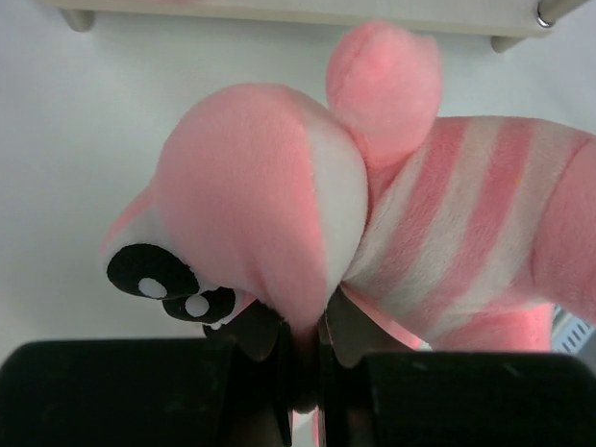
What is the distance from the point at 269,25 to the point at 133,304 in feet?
1.005

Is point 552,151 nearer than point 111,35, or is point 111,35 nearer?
point 552,151

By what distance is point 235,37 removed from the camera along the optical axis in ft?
1.235

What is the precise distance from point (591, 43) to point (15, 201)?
0.697 metres

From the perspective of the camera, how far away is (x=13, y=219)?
0.325 meters

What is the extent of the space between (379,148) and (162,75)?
0.321 metres

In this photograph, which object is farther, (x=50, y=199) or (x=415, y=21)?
(x=415, y=21)

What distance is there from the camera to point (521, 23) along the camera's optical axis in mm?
389

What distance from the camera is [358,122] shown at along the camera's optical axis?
0.096 m

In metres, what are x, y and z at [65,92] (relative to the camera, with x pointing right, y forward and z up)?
(-0.209, 0.339, 0.118)

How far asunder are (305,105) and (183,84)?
307 millimetres

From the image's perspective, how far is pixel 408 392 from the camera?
3.1cm

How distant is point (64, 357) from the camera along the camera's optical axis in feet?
0.110

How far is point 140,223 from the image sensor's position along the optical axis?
0.118 meters

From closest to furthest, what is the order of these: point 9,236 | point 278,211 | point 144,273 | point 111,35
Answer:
point 278,211
point 144,273
point 9,236
point 111,35

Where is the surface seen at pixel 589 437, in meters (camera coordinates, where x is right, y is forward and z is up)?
(0.023, 0.029, -0.017)

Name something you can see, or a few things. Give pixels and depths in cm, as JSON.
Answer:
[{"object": "plush", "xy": [279, 187], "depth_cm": 9.1}]

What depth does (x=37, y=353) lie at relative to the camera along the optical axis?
3.6 centimetres
